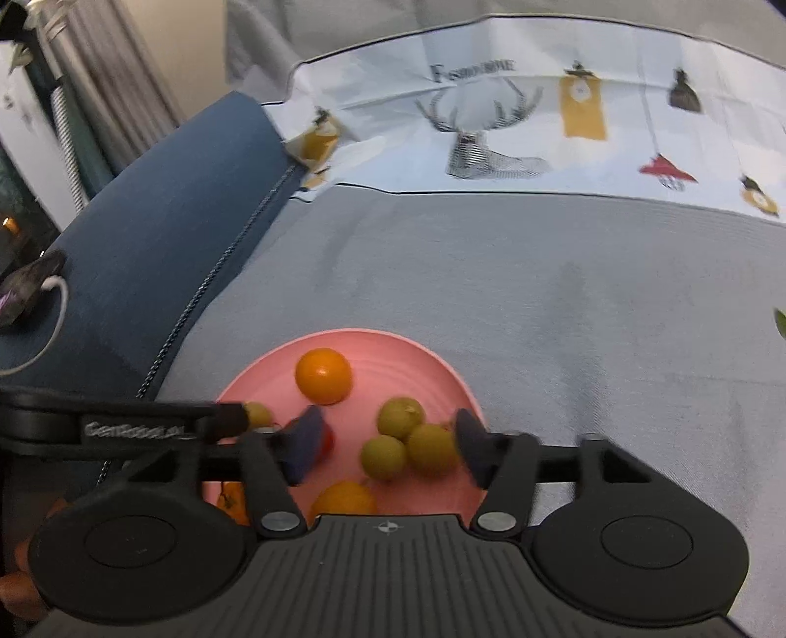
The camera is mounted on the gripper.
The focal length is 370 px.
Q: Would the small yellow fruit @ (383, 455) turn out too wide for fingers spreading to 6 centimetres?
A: nope
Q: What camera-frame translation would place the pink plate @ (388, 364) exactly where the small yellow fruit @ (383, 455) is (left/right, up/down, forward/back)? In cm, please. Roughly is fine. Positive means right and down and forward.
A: (0, 4, -6)
